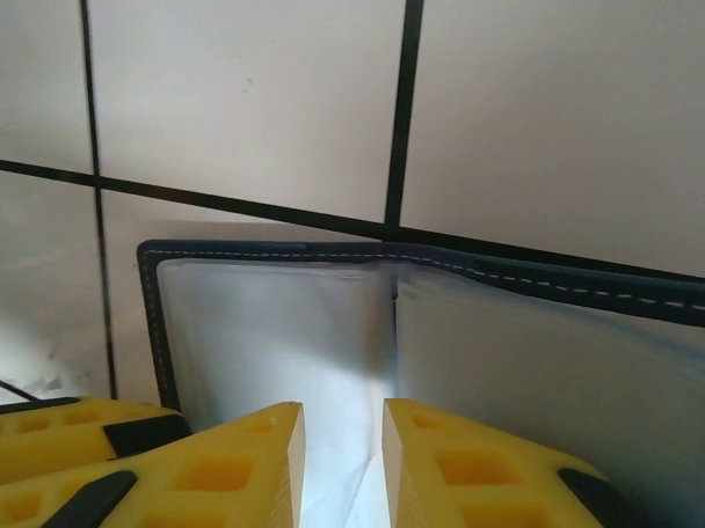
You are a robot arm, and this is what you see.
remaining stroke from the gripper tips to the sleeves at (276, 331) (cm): 3
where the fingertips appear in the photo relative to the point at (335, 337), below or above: below
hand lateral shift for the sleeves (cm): 2 to the left
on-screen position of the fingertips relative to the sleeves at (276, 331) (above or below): below
